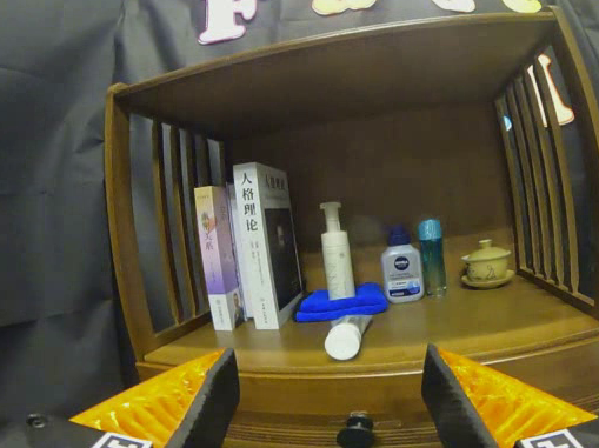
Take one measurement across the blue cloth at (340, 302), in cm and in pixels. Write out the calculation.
True size ~ 12.5 cm
Opposite edges: (297, 309), (383, 296)
Size in the image = sqrt((383 - 297)**2 + (309 - 296)**2) = 87 px
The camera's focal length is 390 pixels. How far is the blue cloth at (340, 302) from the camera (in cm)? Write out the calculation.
Depth = focal length * true size / size in the image = 390 * 12.5 / 87 = 56.0 cm
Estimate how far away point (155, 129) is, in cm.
50.9
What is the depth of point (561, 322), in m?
0.356
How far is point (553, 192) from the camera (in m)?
0.453
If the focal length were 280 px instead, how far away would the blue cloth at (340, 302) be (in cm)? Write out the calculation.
Depth = focal length * true size / size in the image = 280 * 12.5 / 87 = 40.2 cm
